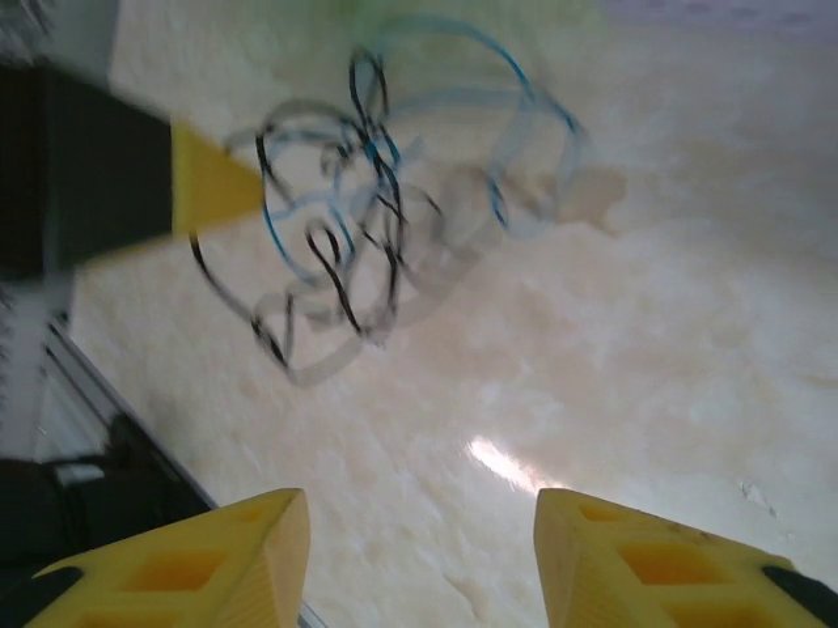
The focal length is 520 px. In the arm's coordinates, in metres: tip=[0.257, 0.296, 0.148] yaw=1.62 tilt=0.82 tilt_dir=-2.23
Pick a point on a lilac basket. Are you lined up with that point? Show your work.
Lilac basket: at (787, 18)
Spot straight below the gripper: (641, 421)
Gap right in the picture ~ 0.051 m
Gap up in the picture ~ 0.138 m
Picture right, in the arm's axes = (cos(yaw), sin(yaw)) = (cos(1.62), sin(1.62)) = (-0.049, 0.999)
Picture up, in the arm's axes = (-sin(yaw), cos(yaw)) = (-0.999, -0.049)
Move = gap right * picture right + gap up * picture up = 0.051 * (-0.049, 0.999) + 0.138 * (-0.999, -0.049) = (-0.140, 0.044) m
Goal = tip + move = (0.257, 0.296) + (-0.140, 0.044) = (0.117, 0.340) m
Length of the move = sqrt((-0.140)**2 + 0.044**2) = 0.147 m
Lined up (within 0.02 m)? 0.147 >= 0.02, so no
